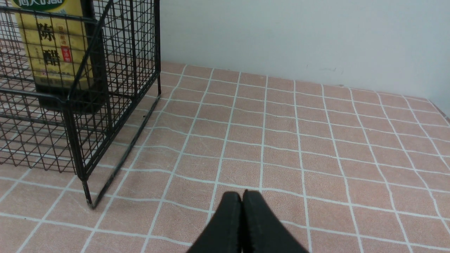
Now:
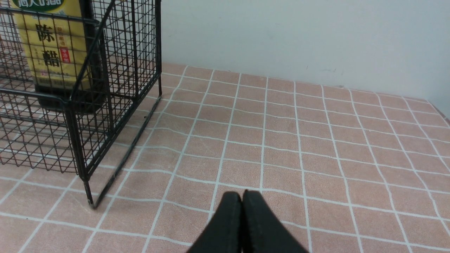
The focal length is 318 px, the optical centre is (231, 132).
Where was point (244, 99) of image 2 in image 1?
[243, 99]
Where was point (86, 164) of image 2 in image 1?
[85, 164]
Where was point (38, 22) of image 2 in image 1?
[38, 21]
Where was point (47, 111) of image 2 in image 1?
[45, 111]
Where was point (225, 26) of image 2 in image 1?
[224, 24]
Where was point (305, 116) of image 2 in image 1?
[305, 115]
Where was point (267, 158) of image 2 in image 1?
[266, 157]
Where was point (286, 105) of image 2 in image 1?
[286, 105]
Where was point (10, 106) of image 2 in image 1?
[7, 105]
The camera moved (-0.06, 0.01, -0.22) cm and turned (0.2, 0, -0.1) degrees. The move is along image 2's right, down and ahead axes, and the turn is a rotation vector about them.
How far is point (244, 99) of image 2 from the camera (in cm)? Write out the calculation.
Match in image 1: (243, 99)
Lens distortion: small
Corrected for the turn = (243, 99) rotated by (-0.2, 0, 0.1) degrees = (243, 100)
Parallax in x = 243 - 244 = -1 px, too small to triangulate
Depth ≈ 52.7 cm
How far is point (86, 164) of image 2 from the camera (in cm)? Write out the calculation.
Match in image 1: (85, 164)
Lens distortion: small
Corrected for the turn = (85, 164) rotated by (-0.2, 0, 0.1) degrees = (85, 165)
Parallax in x = 85 - 86 = -1 px, too small to triangulate
Depth ≈ 29.3 cm
